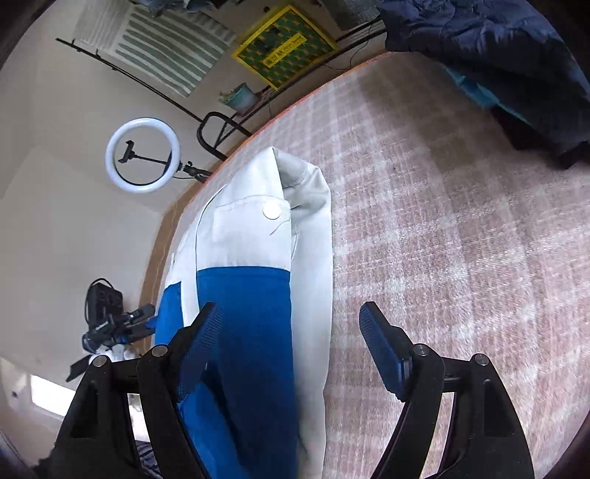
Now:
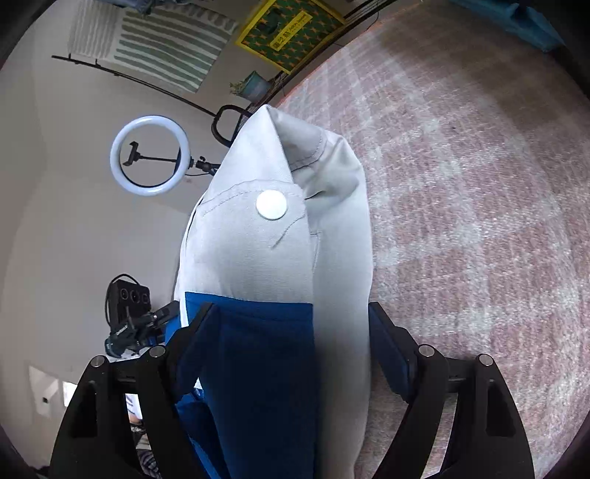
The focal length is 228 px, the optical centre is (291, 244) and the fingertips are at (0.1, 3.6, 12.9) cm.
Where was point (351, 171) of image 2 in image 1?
[322, 193]
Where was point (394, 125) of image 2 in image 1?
[355, 162]
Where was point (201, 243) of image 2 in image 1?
[218, 232]
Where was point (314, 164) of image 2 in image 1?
[296, 186]
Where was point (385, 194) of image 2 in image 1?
[343, 210]
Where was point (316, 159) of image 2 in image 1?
[298, 182]
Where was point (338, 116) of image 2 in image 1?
[317, 147]
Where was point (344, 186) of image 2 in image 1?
[316, 203]
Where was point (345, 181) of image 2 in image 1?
[317, 199]
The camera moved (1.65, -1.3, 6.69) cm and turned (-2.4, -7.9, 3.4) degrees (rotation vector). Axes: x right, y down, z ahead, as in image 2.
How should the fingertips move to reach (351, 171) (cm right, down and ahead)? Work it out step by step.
Match in image 1: (322, 193)
Lens distortion: small
Without the rotation = (322, 193) rotated by (2.4, 7.9, -3.4) degrees = (352, 178)
Shift in y = 178 − 171 = 7 px, too small to triangulate
Depth ≈ 14.1 cm
Right of the camera ≈ 4.0 cm
Down from the camera ≈ -4.8 cm
Offset = (right, down, depth) − fingertips = (4.0, -4.8, 14.1) − (0.1, 3.6, 12.9) = (3.9, -8.4, 1.2) cm
Between the fingers? no
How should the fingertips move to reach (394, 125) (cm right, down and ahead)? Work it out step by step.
Match in image 1: (355, 162)
Lens distortion: too large to triangulate
Depth ≈ 13.1 cm
Right of the camera ≈ 7.2 cm
Down from the camera ≈ -8.3 cm
Offset = (right, down, depth) − fingertips = (7.2, -8.3, 13.1) − (0.1, 3.6, 12.9) = (7.1, -11.9, 0.2) cm
Between the fingers? no
